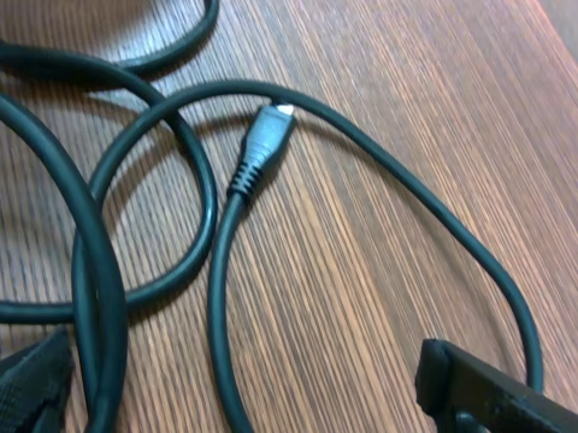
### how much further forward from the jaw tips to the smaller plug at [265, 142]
0.062 metres

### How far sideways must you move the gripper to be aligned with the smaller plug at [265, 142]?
0.005 metres right

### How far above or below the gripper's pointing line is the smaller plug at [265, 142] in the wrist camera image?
0.038 metres up

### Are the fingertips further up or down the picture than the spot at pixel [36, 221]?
down

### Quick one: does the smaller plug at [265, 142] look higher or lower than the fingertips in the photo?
higher

